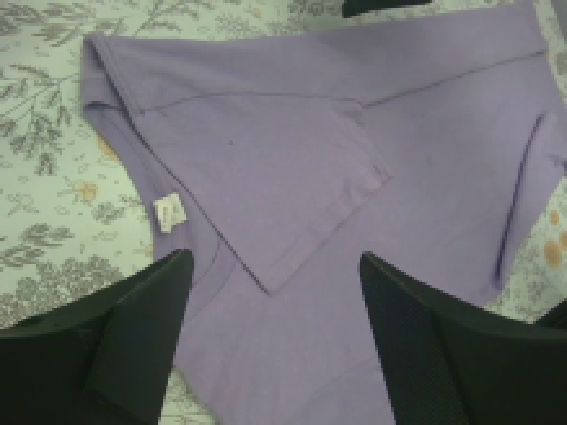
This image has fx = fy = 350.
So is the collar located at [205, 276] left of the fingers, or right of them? left
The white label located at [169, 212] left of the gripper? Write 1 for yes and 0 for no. 1
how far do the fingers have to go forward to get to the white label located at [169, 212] roughly 102 millimetres
